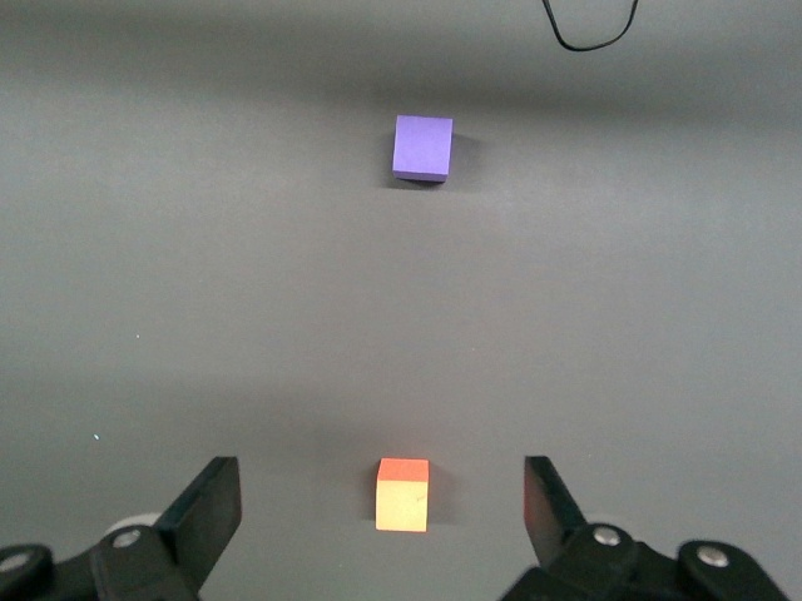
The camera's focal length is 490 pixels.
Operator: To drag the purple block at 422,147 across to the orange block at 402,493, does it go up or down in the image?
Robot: down
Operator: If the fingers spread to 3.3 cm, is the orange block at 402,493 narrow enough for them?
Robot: No
